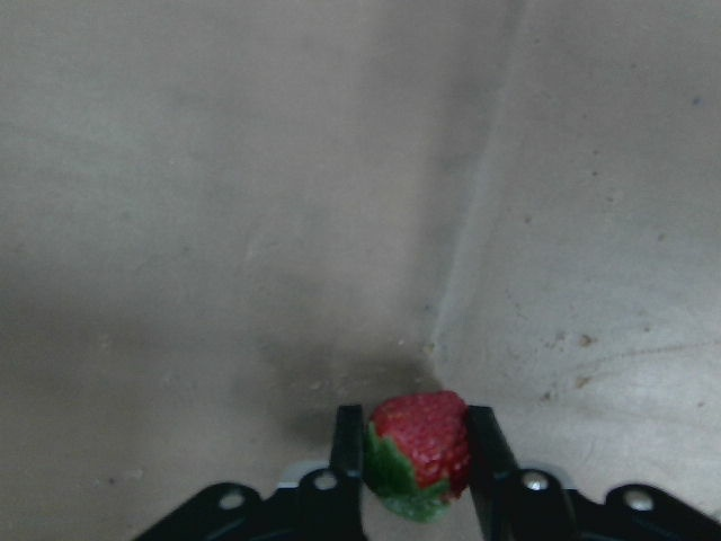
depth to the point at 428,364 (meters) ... 0.164
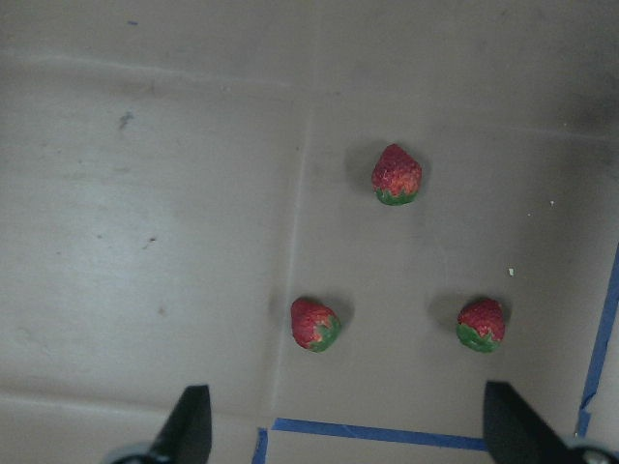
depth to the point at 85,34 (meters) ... 0.289
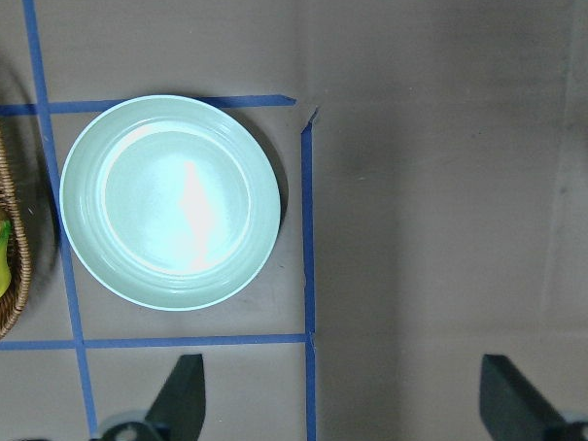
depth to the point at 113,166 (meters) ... 0.421
